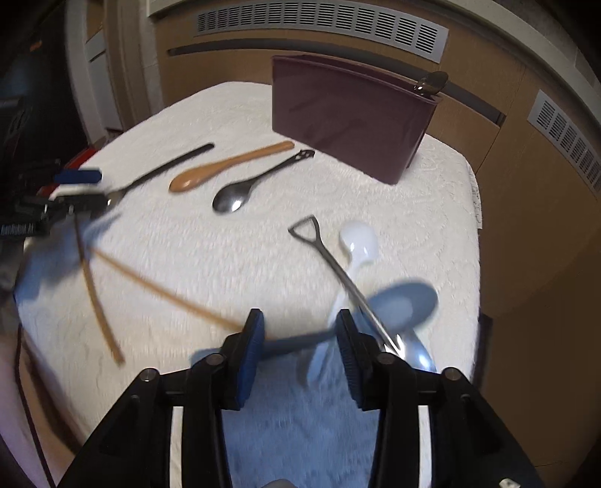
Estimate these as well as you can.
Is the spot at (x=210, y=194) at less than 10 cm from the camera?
nope
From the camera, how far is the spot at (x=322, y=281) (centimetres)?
about 15.7 cm
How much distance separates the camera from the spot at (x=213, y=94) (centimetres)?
about 36.6 cm
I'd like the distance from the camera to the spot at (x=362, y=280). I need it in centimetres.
about 16.0 cm
